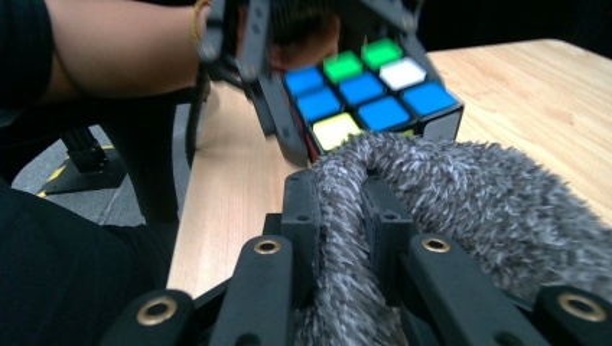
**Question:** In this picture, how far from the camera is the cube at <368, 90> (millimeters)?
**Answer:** 132 mm

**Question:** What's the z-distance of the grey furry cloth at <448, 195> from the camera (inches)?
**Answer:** 3.3 in

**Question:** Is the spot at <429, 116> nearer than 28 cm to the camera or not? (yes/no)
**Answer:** Yes

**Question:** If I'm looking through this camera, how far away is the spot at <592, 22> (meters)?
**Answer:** 0.992 m

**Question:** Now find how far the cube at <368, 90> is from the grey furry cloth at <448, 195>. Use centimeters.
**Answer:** 6.4 cm

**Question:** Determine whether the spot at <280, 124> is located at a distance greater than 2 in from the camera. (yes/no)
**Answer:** Yes

